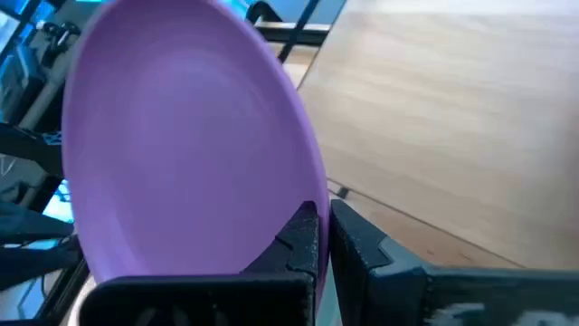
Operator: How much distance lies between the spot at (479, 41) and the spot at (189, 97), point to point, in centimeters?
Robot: roughly 19.1 cm
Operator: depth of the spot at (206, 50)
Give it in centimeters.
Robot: 14.0 cm.
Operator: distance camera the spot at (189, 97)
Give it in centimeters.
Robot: Maybe 15.4 cm.
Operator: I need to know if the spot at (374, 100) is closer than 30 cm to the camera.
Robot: Yes
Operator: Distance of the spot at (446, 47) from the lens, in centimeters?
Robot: Around 20.7 cm.
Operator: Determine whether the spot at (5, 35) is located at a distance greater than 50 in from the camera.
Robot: Yes
